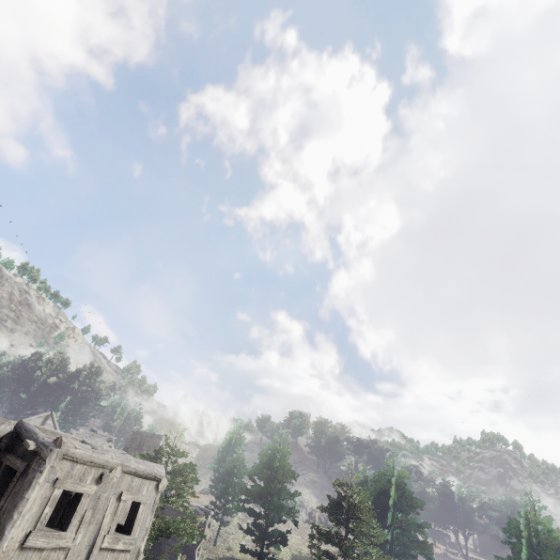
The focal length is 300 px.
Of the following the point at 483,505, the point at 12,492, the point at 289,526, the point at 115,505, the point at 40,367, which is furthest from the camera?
the point at 483,505

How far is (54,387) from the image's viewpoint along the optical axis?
5636 cm

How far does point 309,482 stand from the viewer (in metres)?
74.1

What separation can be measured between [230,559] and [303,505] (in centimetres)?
2846

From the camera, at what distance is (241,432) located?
4594cm

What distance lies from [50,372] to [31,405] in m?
6.94

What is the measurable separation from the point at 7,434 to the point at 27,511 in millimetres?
2688

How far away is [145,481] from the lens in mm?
10486

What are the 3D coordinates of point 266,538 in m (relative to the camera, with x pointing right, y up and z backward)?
(-1.13, -20.39, -23.29)

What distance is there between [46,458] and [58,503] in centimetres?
342

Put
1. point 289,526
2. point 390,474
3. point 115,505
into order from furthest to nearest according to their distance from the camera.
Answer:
point 289,526 → point 390,474 → point 115,505

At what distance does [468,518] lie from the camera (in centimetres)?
5750

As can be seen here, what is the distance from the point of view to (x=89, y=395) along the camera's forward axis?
182 ft

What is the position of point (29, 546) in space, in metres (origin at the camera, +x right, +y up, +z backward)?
(-6.29, -6.70, -7.27)

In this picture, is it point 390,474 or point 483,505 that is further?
point 483,505

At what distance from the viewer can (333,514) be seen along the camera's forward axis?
19.6 meters

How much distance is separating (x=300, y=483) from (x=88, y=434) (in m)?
53.7

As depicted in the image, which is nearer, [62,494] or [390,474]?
[62,494]

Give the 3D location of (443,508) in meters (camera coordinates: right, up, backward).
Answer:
(32.26, -45.75, -60.12)

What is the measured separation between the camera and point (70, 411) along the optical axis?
53574mm

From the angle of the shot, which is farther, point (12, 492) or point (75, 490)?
point (75, 490)

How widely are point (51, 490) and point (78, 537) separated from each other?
172 centimetres

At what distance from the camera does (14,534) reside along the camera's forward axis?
7.07 metres
